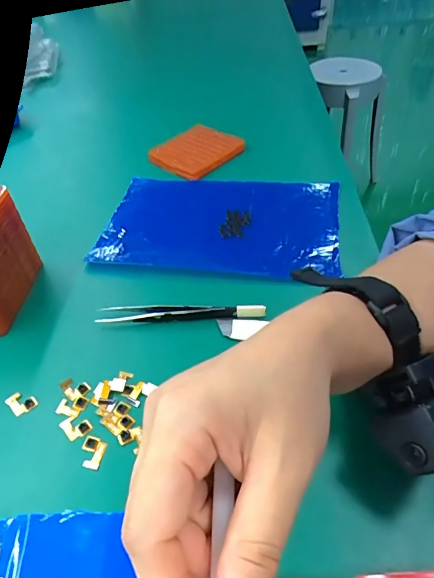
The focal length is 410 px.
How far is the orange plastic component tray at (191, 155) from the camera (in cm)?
49.7
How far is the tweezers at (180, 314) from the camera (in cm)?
31.1
